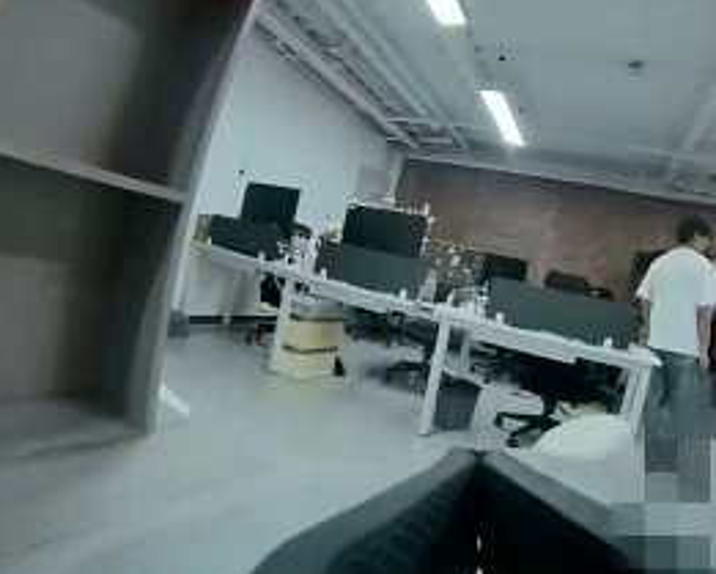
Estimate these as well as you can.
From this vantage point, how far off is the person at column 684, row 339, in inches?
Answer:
77.8 inches
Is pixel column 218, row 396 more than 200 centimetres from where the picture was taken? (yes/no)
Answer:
yes
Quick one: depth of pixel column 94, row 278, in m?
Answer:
0.521 metres
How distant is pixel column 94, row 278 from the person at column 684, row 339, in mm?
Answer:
2715 millimetres
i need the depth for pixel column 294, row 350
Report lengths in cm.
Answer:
311.8 centimetres
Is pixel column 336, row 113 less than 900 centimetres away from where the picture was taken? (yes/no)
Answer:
yes
